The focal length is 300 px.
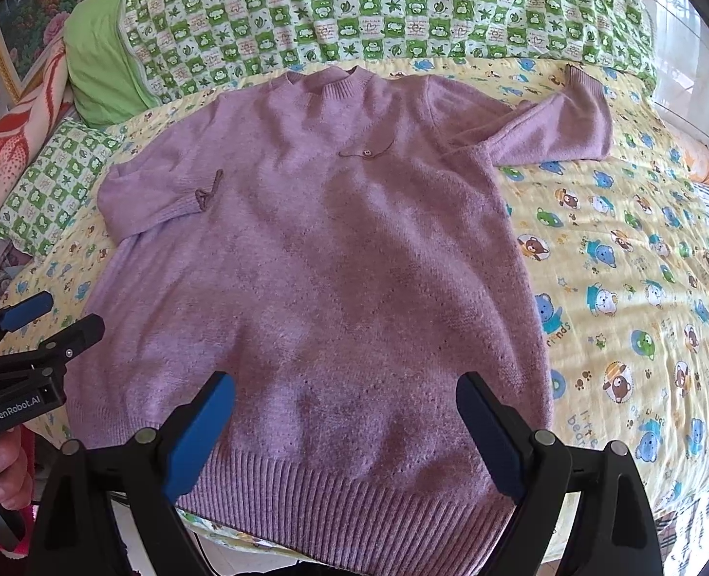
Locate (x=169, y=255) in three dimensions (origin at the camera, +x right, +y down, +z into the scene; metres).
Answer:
(-0.204, -0.036, 0.285)

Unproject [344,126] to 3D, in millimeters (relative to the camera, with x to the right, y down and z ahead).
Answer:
(-11, -204, 340)

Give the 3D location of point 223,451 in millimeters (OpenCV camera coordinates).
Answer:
(-89, 112, 169)

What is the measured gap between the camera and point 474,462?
133mm

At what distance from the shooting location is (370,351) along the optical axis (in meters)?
0.189

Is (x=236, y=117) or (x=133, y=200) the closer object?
(x=133, y=200)

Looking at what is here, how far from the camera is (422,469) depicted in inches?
5.57

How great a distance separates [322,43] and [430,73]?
202mm

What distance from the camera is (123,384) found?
19.4 cm

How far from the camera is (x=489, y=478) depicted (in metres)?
0.126

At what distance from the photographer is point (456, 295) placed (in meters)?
0.199

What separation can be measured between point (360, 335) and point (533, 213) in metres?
0.198

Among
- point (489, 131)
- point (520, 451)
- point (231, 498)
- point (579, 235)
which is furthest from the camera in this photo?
point (489, 131)

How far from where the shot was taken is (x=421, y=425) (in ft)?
0.494

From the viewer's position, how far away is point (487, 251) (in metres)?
0.217

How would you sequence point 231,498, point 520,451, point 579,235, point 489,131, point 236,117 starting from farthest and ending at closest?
point 236,117 → point 489,131 → point 579,235 → point 231,498 → point 520,451

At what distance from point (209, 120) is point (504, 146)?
1.421 ft

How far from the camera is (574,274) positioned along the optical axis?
19.6cm

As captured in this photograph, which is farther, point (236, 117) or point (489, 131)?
point (236, 117)

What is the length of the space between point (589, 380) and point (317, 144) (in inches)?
14.22

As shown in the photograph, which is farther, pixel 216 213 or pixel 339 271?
pixel 216 213

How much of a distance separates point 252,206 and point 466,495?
320 millimetres

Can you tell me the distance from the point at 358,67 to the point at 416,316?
40.1 cm
